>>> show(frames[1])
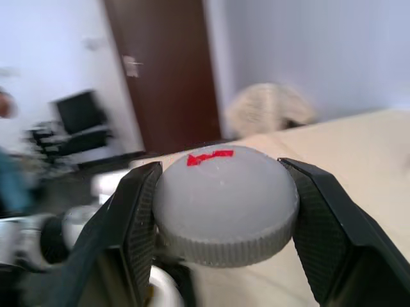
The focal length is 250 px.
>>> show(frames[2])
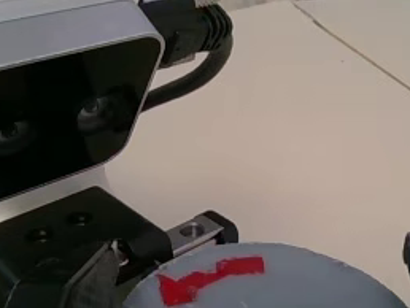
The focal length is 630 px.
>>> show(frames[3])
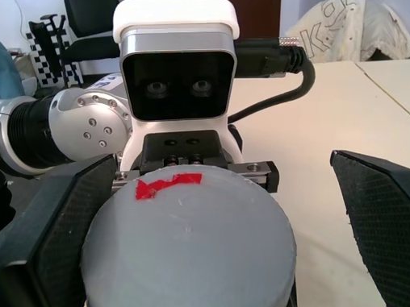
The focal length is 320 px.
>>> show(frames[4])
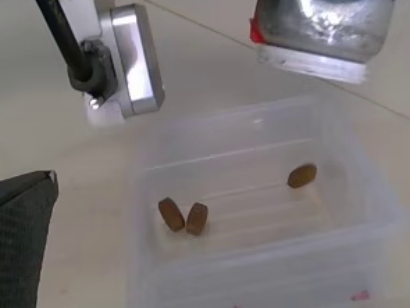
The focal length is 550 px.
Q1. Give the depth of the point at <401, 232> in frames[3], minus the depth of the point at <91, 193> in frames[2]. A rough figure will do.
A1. -4 inches.

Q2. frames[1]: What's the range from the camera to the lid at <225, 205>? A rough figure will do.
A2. 3 inches.

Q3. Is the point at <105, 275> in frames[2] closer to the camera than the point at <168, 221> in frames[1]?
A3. No.

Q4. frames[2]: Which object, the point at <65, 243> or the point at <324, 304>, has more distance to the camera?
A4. The point at <65, 243>.

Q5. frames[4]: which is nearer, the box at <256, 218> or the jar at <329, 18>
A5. The jar.

